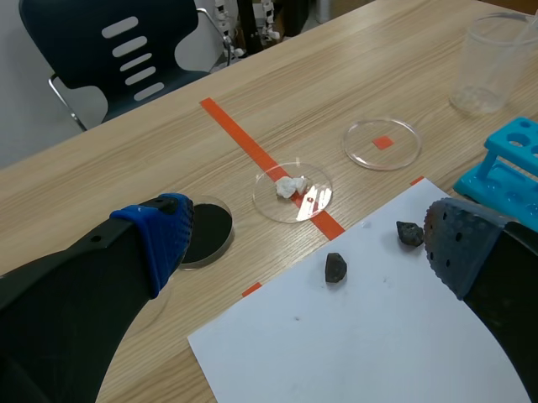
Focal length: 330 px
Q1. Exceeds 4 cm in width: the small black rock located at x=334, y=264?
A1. no

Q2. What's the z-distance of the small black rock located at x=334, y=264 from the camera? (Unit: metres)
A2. In camera coordinates, the small black rock located at x=334, y=264 has a depth of 0.296 m.

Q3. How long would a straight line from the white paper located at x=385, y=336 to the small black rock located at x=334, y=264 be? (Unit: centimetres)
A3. In the real scene, the white paper located at x=385, y=336 and the small black rock located at x=334, y=264 are separated by 7.1 cm, point to point.

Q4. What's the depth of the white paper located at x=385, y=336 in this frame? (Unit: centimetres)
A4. The camera is separated from the white paper located at x=385, y=336 by 27.1 cm.

